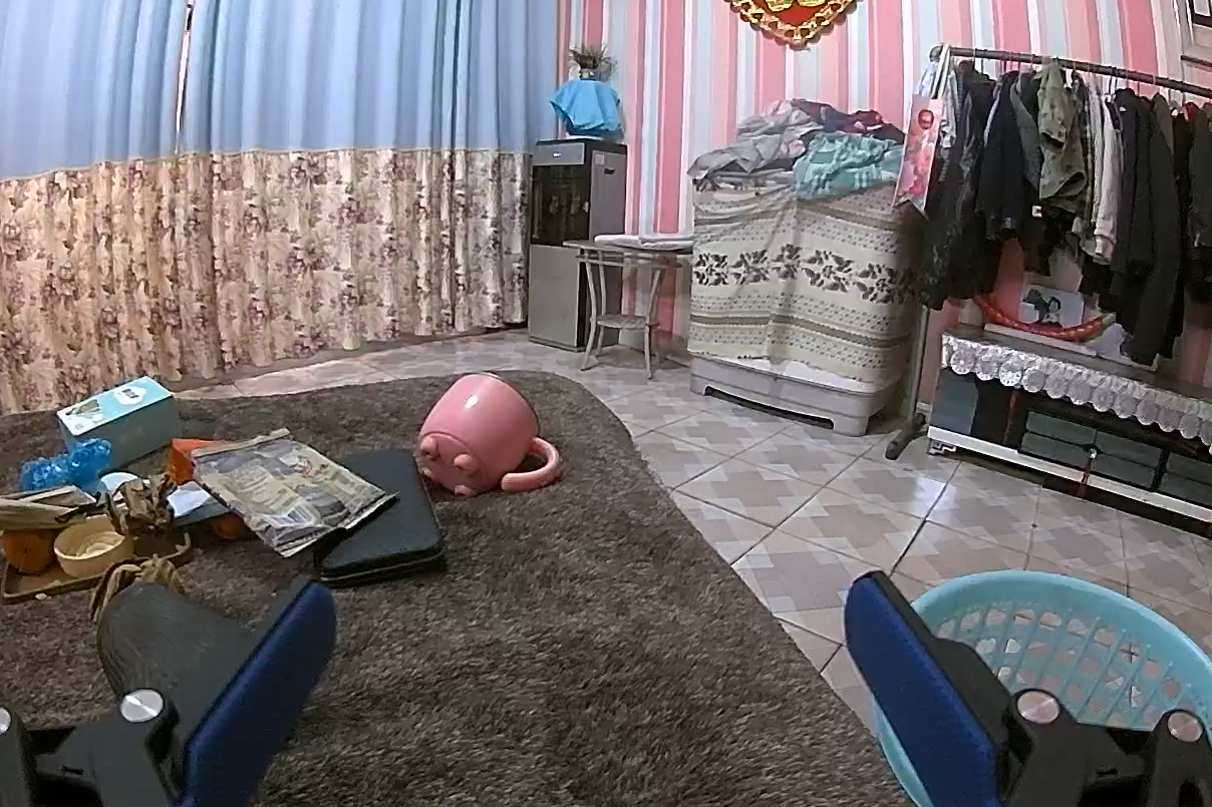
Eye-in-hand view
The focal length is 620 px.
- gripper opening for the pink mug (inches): 3.4
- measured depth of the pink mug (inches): 16.6
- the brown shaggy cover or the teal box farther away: teal box
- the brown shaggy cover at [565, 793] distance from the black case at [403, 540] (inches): 7.3
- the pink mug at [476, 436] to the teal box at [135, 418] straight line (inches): 12.4
